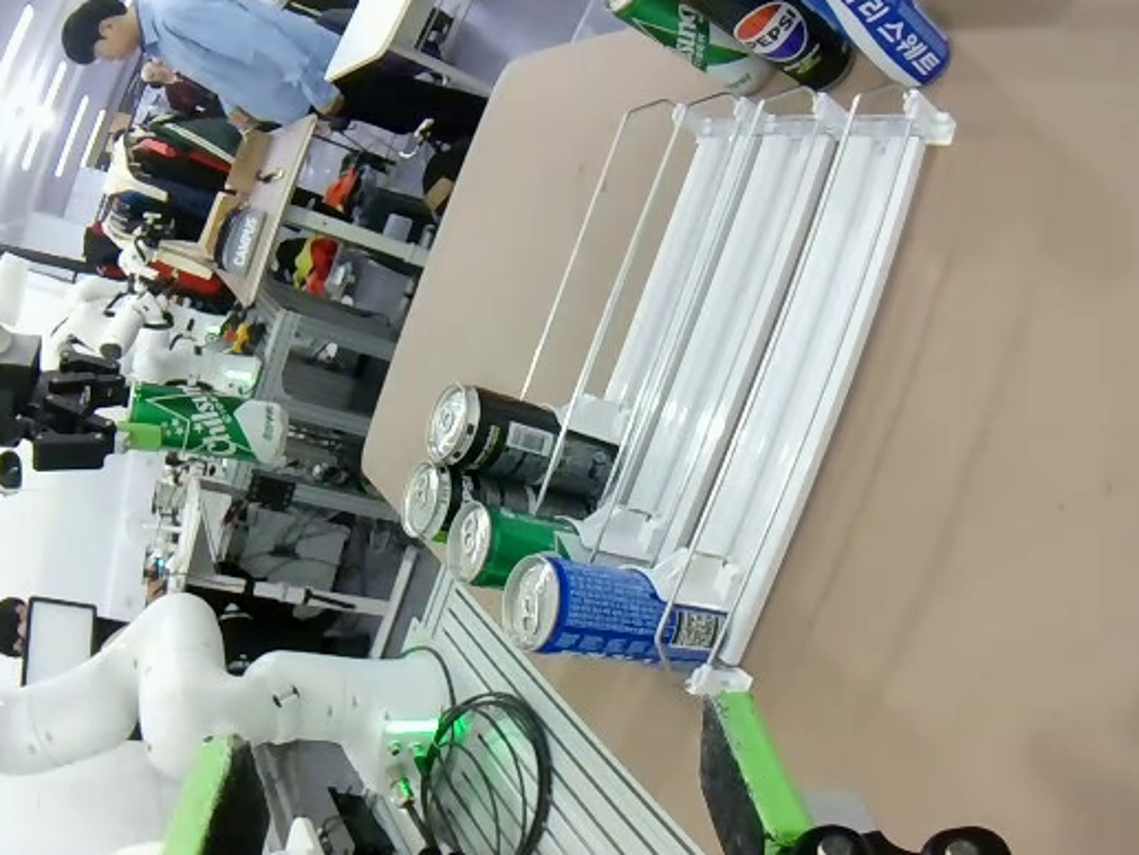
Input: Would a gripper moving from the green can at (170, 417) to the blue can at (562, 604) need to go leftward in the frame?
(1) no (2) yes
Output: (1) no
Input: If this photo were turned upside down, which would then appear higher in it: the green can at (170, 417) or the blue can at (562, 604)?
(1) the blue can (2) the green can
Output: (1) the blue can
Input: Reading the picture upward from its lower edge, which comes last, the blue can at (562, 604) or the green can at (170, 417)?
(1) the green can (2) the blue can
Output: (1) the green can
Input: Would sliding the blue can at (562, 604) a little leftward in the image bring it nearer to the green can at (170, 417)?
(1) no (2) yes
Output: (2) yes
